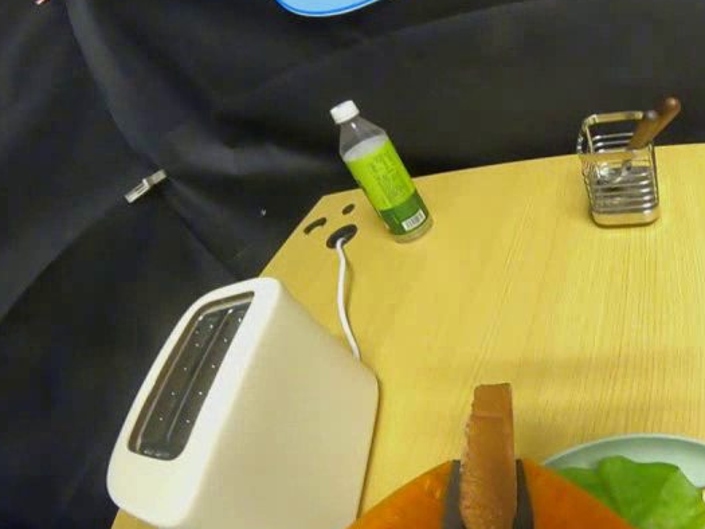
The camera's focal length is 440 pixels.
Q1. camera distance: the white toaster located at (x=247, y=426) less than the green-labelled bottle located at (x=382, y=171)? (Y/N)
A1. Y

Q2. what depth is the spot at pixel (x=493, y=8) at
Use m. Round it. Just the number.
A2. 0.47

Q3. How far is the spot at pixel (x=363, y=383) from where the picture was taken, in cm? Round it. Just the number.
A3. 34

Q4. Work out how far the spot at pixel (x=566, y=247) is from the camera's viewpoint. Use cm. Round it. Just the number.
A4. 42

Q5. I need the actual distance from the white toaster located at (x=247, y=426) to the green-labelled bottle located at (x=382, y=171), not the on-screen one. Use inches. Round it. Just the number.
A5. 15

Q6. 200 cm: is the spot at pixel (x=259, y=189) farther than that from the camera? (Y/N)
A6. N

